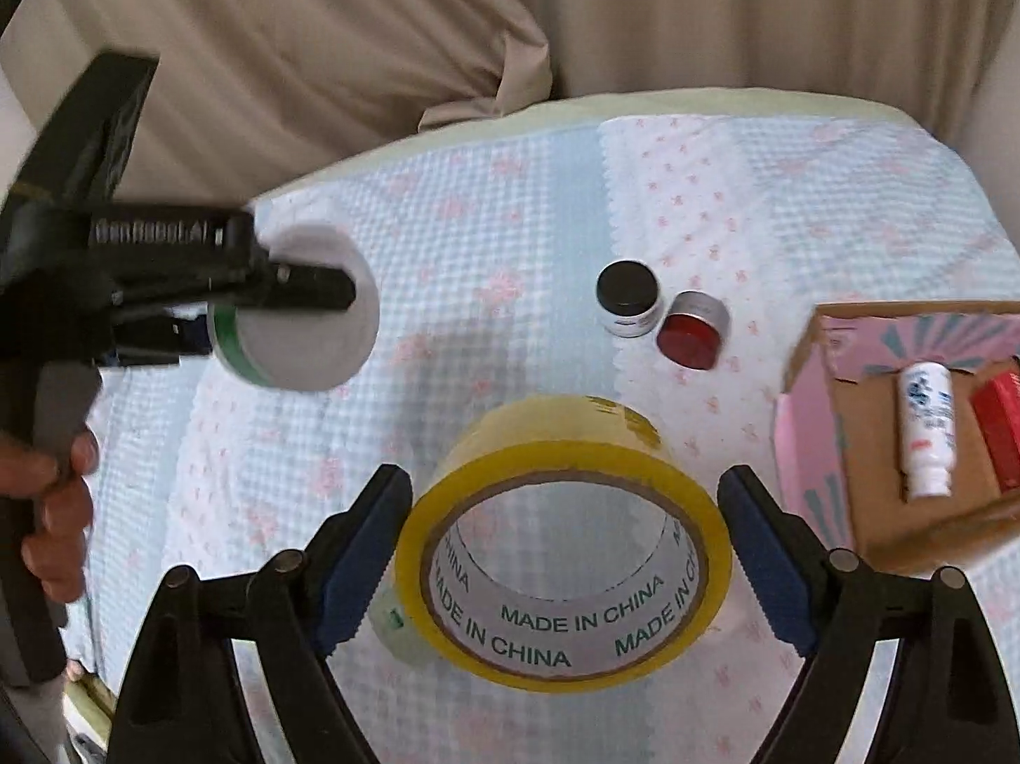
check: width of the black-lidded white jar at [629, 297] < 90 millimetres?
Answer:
yes
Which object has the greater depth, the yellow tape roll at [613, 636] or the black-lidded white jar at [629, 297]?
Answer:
the black-lidded white jar
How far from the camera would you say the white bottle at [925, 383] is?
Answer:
23.1 centimetres
